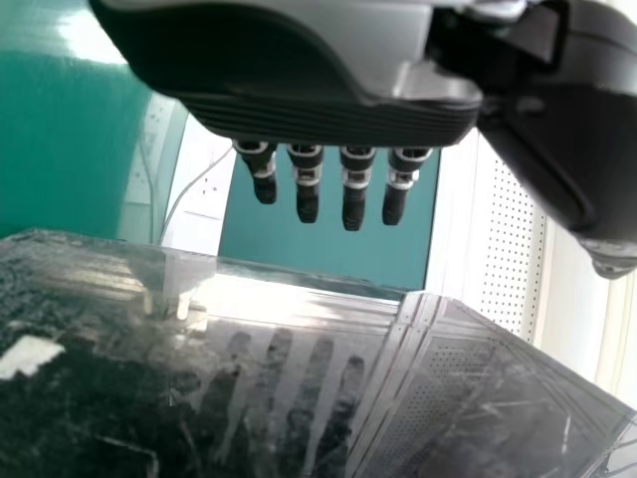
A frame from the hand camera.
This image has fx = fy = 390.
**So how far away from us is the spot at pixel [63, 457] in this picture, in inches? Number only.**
1.8

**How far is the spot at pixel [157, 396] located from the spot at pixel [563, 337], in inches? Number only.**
26.8

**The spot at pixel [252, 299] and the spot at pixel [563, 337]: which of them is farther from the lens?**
spot at pixel [563, 337]

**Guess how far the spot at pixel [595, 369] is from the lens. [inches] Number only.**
20.0

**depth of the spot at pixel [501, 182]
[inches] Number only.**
28.9

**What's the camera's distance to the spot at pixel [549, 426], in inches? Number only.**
3.3

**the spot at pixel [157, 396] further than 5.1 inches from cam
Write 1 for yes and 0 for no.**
0

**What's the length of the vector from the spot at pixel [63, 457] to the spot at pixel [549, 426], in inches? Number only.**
4.2

